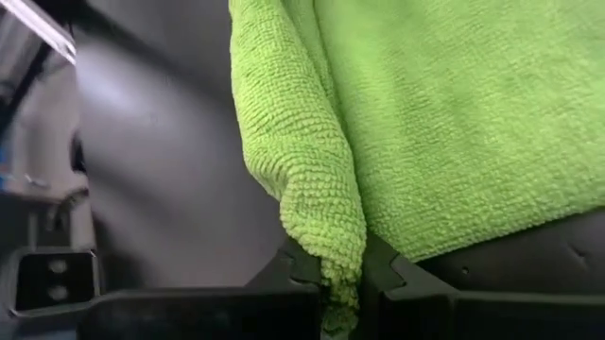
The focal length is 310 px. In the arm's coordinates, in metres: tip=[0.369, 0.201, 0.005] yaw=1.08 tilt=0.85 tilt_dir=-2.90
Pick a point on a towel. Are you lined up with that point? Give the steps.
Towel: pixel (339, 247)
Where the gripper would land if it went straight down: (334, 223)
Offset right in the image ~ 0.019 m
Offset up in the image ~ -0.008 m
Image right, in the arm's axes = (cos(yaw), sin(yaw)) = (cos(1.08), sin(1.08)) = (0.471, 0.882)
Image up, in the arm's axes = (-sin(yaw), cos(yaw)) = (-0.882, 0.471)
Move = offset right * image right + offset up * image up = 0.019 * (0.471, 0.882) + (-0.008) * (-0.882, 0.471) = (0.016, 0.013) m
Goal = tip + move = (0.369, 0.201) + (0.016, 0.013) = (0.385, 0.214) m
Distance to move = sqrt(0.016**2 + 0.013**2) = 0.021 m
Lined up (within 0.02 m)? 0.021 >= 0.02, so no
